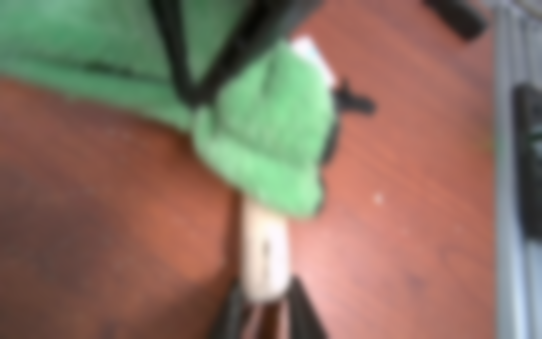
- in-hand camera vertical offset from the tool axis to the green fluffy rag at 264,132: up 6.8 cm
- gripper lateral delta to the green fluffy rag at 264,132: left 0.1 cm
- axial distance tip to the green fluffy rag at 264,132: 1.2 cm
